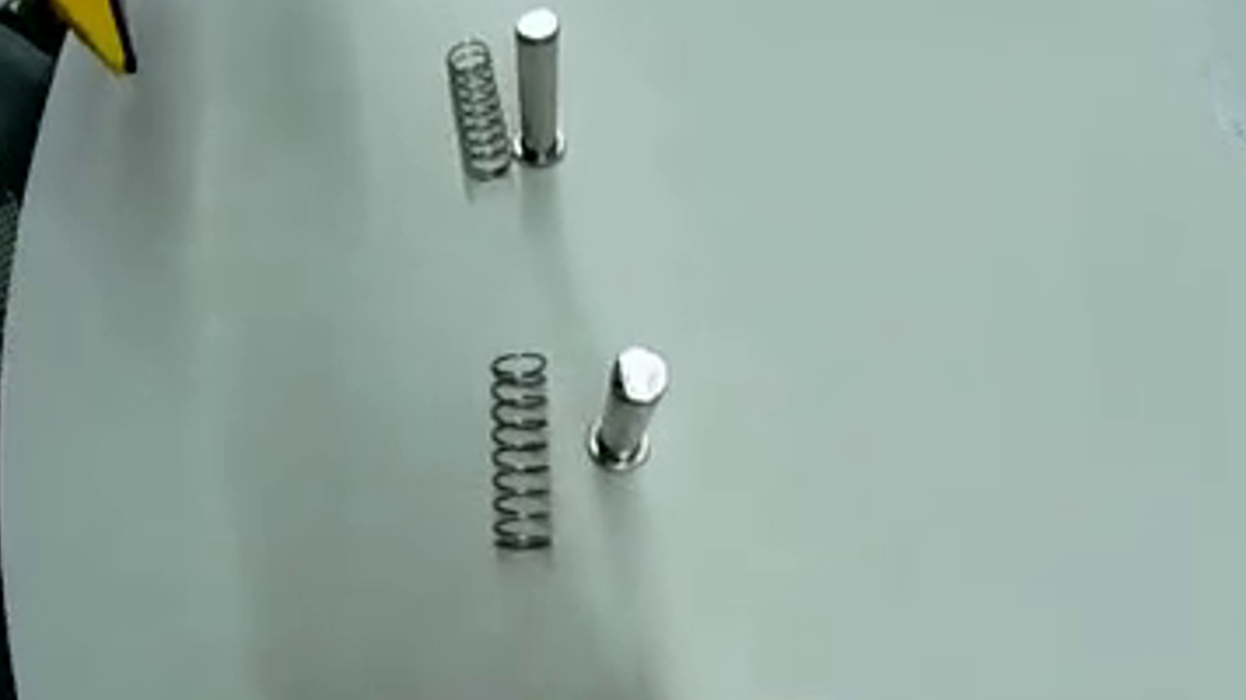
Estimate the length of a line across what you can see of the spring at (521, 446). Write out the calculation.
Real size ≈ 5.4 cm
Edges: (521, 355), (521, 547)
Size in pixels = 547 − 355 = 192 px
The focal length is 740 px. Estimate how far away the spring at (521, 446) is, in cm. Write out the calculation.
Depth = focal length × real size / size in pixels = 740 × 5.4 / 192 = 20.8 cm
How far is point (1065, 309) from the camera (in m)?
0.238
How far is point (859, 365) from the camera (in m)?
0.220
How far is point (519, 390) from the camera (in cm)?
20.5
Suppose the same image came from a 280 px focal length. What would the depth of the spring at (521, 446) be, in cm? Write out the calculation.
Depth = focal length × real size / size in pixels = 280 × 5.4 / 192 = 7.9 cm
